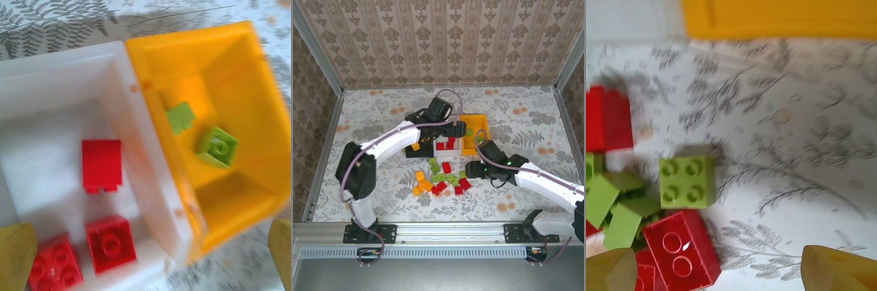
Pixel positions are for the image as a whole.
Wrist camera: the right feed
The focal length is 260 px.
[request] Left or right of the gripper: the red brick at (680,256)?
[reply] Pretty sure it's left.
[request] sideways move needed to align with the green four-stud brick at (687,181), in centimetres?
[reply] From here, 2 centimetres left.
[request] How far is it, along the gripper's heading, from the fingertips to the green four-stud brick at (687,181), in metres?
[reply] The green four-stud brick at (687,181): 0.07 metres.
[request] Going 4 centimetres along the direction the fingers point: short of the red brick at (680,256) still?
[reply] Yep.
